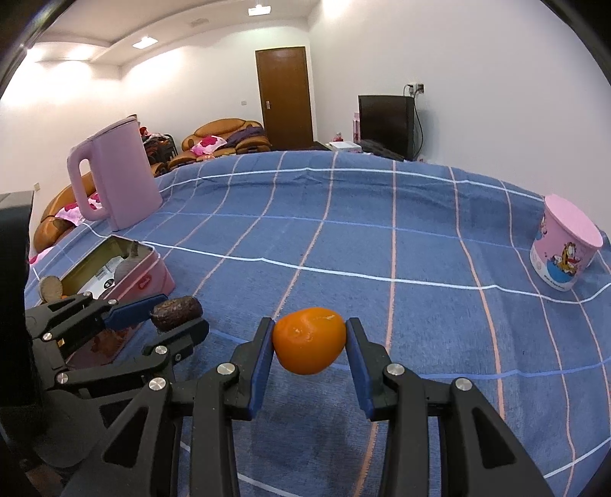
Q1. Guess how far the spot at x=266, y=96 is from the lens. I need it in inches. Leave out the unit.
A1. 129.9

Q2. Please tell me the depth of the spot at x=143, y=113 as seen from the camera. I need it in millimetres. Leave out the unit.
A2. 2799

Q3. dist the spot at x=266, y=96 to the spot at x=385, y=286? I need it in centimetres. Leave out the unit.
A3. 433.6

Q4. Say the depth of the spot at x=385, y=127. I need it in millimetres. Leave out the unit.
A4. 1439

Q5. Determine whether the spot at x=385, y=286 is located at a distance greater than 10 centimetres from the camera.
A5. yes

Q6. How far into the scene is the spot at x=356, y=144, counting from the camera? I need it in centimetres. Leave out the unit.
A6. 195.9

